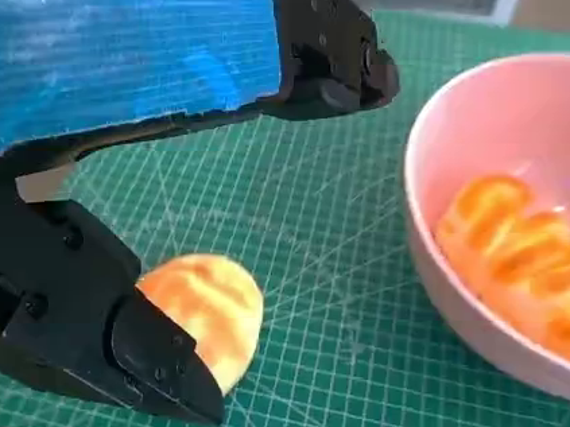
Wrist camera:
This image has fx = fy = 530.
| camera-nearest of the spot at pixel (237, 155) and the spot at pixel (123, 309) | the spot at pixel (123, 309) |
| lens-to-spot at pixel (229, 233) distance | 0.335 m |
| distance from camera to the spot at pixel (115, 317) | 0.089 m |
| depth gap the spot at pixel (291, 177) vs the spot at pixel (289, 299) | 0.052 m |
